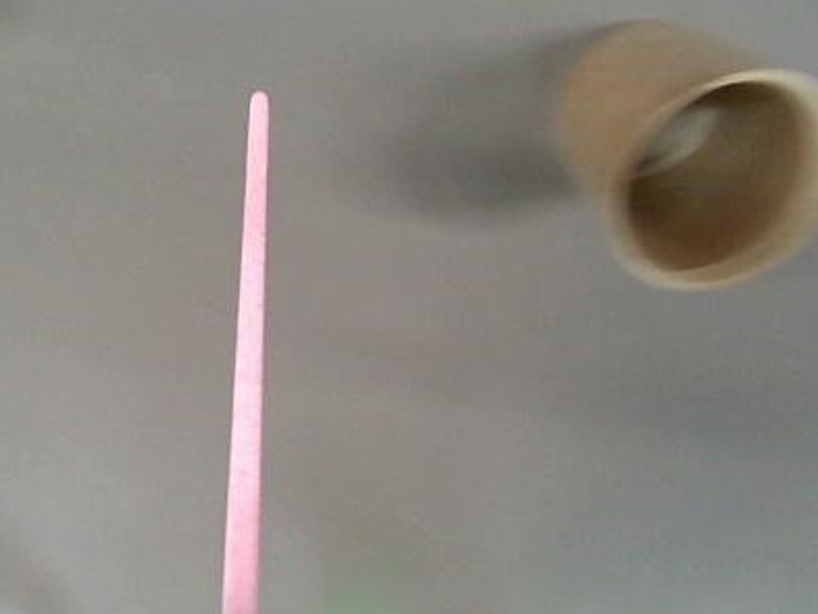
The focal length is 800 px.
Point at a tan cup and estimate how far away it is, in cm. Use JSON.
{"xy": [711, 151], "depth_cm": 36.5}
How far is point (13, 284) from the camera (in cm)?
48.3
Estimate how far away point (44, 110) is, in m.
0.423
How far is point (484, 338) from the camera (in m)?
0.475
